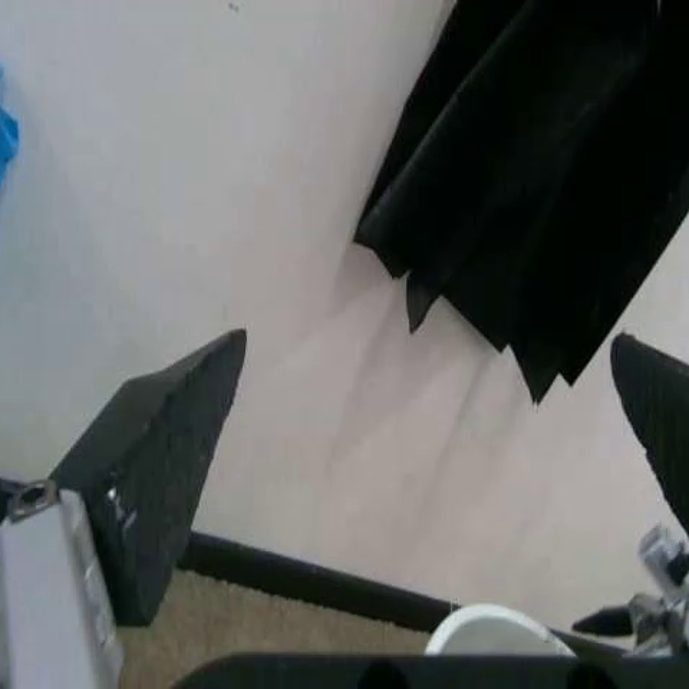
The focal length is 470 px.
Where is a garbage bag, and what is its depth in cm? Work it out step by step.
Position in the image: (566, 129)
Opposite edges: (424, 72), (680, 221)
Size in pixels = √((680 - 424)² + (221 - 72)²) = 296 px
Actual size ≈ 28.4 cm
Distance = focal length · actual size / size in pixels = 470 · 28.4 / 296 = 45.1 cm
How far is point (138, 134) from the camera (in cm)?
43.5
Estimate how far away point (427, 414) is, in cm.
60.3
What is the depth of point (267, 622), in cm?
63.6
